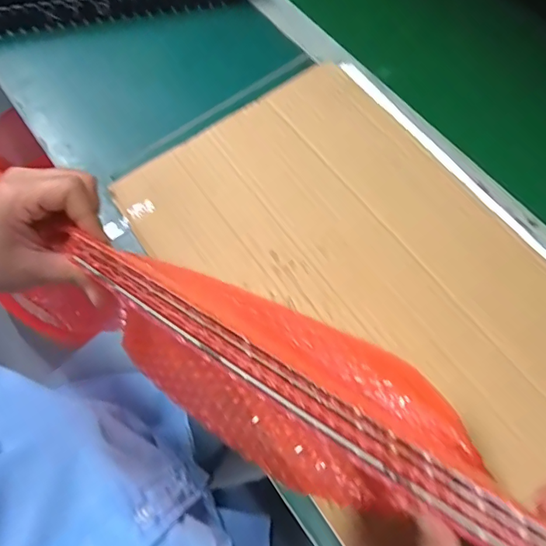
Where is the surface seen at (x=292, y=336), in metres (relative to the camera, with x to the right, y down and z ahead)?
(0.013, 0.048, 0.380)

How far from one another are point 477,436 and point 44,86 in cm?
60.9

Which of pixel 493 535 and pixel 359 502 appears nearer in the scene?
pixel 493 535

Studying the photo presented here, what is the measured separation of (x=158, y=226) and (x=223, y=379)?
6.28 inches

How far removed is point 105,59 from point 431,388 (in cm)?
51.8

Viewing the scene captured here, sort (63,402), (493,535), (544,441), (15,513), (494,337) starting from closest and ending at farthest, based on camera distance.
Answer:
(15,513) < (493,535) < (63,402) < (544,441) < (494,337)

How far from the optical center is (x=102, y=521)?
24.6cm

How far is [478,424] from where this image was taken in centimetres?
44.8

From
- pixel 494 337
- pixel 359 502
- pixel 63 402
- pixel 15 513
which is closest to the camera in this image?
pixel 15 513

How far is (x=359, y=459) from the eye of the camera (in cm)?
25.6

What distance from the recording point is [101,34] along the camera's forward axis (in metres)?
0.518

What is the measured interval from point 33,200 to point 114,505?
7.19 inches

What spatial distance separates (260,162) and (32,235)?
251 millimetres

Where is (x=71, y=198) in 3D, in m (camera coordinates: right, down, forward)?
(-0.129, -0.048, 0.278)

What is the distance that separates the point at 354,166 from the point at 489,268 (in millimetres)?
161

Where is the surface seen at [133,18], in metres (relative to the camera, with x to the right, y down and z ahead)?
(-0.170, -0.312, 0.519)

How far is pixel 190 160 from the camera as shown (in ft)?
1.443

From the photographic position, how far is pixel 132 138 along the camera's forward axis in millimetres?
672

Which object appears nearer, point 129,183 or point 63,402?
point 63,402

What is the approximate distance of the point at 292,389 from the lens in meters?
0.263

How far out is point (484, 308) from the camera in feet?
1.576

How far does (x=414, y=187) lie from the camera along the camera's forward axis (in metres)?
0.490
